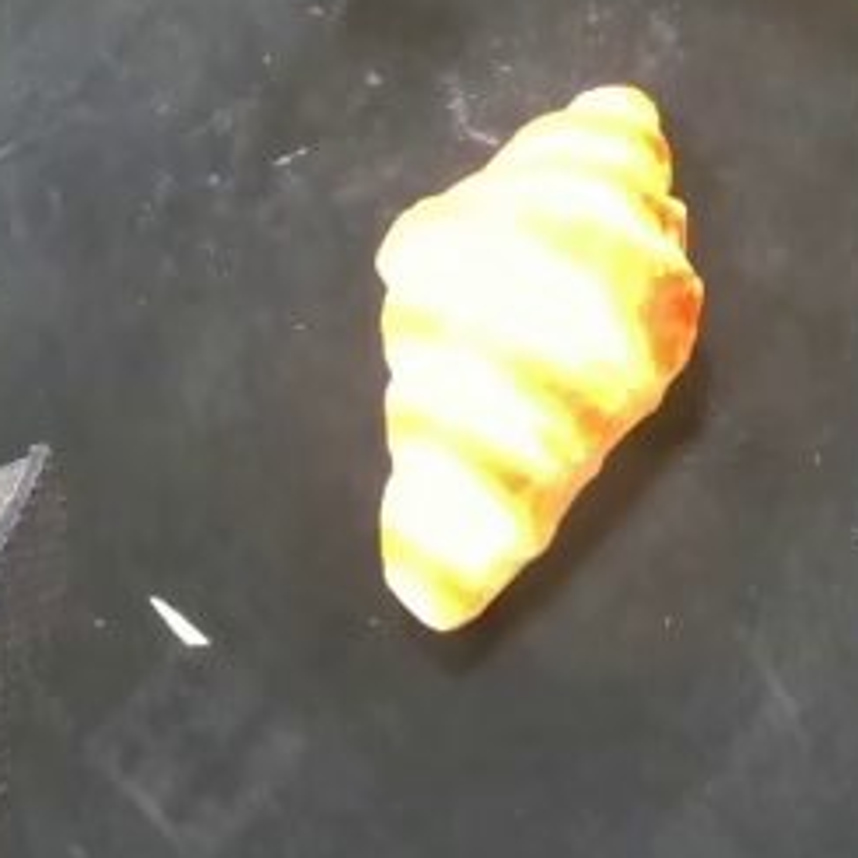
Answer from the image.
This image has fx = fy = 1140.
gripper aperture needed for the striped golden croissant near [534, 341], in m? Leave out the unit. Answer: 0.077
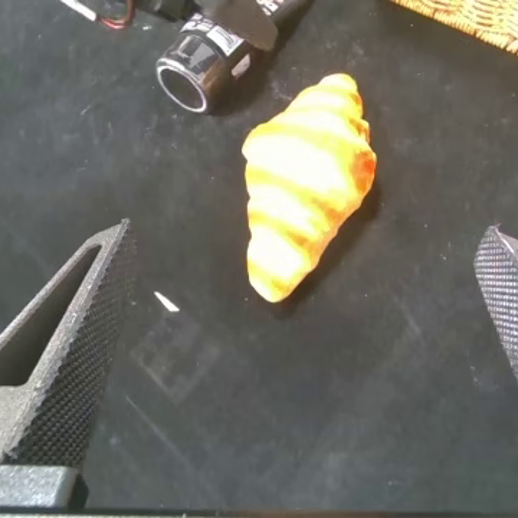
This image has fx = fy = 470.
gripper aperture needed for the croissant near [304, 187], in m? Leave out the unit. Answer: 0.077
